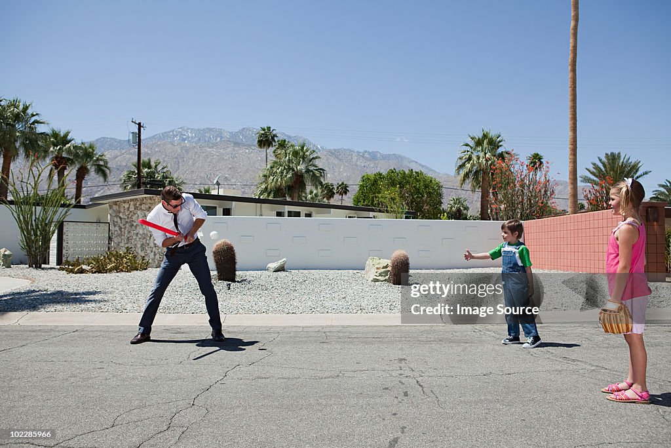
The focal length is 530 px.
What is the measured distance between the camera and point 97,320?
9.05m

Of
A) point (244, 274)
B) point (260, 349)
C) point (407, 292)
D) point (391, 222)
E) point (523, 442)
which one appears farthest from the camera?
point (391, 222)

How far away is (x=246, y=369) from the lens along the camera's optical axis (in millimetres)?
5566

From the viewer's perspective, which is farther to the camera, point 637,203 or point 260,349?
point 260,349

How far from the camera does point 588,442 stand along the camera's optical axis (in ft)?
11.6

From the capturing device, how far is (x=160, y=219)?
22.3 ft

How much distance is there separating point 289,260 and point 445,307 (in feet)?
26.6

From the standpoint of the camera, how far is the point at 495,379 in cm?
518

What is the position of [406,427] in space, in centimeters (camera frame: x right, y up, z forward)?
(52, -148, 386)

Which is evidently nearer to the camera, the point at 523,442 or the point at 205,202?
the point at 523,442

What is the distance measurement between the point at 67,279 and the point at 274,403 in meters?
11.5

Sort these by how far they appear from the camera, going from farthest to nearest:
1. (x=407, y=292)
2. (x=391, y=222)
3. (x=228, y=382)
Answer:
(x=391, y=222) → (x=407, y=292) → (x=228, y=382)

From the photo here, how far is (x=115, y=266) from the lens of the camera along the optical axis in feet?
53.6

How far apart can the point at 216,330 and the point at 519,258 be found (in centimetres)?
398

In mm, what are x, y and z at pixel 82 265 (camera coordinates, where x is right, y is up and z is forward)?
(-8335, -1384, 17438)

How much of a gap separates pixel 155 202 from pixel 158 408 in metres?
17.4

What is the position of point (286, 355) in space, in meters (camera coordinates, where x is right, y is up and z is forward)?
(-0.59, -1.57, 6.29)

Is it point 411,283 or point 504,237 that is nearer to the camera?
point 504,237

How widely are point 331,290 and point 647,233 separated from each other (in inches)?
333

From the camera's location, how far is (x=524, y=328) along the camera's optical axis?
22.1 feet

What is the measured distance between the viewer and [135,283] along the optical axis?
43.8 ft

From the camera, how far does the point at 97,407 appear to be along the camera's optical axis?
4270 millimetres

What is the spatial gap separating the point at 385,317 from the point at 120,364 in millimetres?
5025
